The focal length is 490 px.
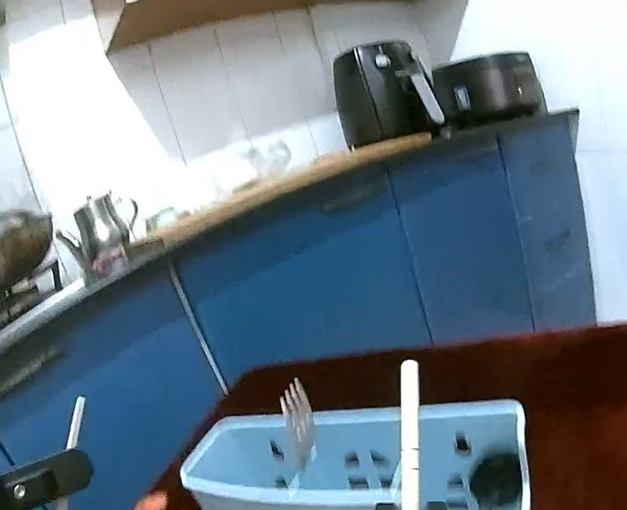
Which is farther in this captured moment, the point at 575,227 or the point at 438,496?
the point at 575,227

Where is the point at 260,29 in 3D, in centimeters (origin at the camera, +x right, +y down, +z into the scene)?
(-18.3, -69.2, 136.5)

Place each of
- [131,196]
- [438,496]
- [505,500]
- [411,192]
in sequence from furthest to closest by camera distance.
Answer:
[131,196] → [411,192] → [438,496] → [505,500]

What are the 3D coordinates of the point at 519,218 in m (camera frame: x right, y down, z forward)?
(0.536, -0.118, 1.217)

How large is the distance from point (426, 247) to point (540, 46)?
85.5 centimetres

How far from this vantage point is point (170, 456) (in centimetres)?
74.9

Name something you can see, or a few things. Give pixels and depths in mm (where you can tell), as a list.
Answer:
- cream chopstick [408,415]
- fork [294,430]: 247 mm

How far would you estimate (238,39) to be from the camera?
1333 millimetres

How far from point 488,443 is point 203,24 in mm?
1367

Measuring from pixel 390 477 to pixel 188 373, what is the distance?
575 millimetres

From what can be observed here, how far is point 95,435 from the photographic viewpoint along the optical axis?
2.247ft

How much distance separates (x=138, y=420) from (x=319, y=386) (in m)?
0.368

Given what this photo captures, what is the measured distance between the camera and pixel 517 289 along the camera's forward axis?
48.17 inches

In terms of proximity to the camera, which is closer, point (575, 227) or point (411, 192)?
point (411, 192)

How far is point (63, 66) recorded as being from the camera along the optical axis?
3.581 feet

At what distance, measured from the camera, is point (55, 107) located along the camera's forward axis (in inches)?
42.87

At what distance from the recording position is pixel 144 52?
120.0 cm

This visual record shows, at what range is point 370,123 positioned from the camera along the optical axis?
123.9 cm
